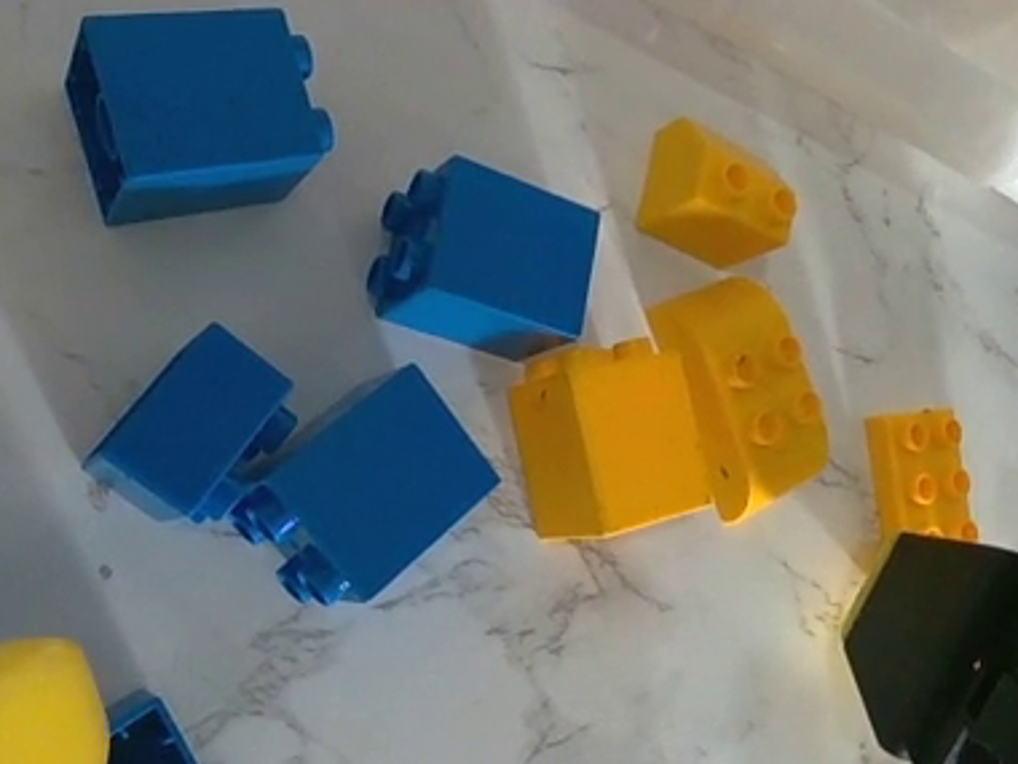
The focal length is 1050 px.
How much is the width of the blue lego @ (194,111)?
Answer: My estimate is 4.7 centimetres.
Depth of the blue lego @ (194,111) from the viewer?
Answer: Depth: 19.8 centimetres.
